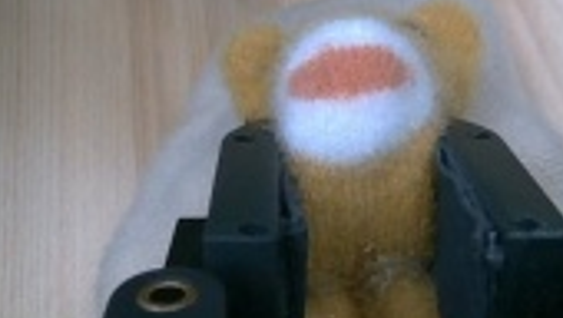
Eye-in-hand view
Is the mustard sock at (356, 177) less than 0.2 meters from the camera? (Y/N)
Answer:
Y.
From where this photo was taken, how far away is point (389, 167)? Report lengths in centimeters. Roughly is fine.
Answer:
9 centimeters.
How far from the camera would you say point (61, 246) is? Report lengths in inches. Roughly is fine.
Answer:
9 inches.
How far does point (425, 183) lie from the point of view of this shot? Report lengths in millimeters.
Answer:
95 millimeters.
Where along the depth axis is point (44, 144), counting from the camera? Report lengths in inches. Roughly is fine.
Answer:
9 inches.
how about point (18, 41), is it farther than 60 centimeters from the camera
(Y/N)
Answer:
N.
